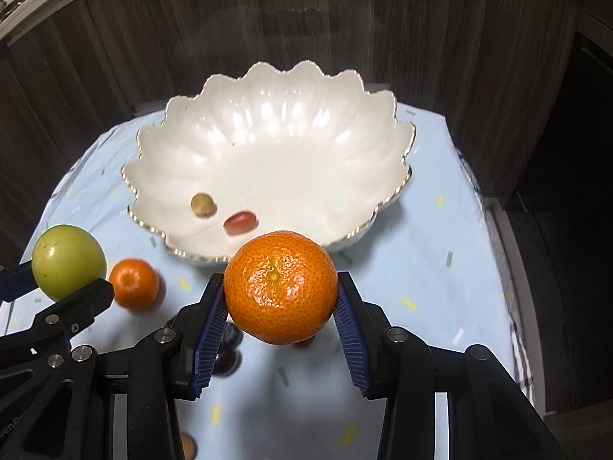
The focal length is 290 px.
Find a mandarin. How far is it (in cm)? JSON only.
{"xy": [279, 280], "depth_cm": 9.8}
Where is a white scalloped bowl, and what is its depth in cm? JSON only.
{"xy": [300, 148], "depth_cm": 33.5}
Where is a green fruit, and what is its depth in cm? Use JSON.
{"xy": [67, 257], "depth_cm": 12.0}
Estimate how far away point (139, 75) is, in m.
0.538
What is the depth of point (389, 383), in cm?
6.3
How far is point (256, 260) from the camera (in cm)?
10.4
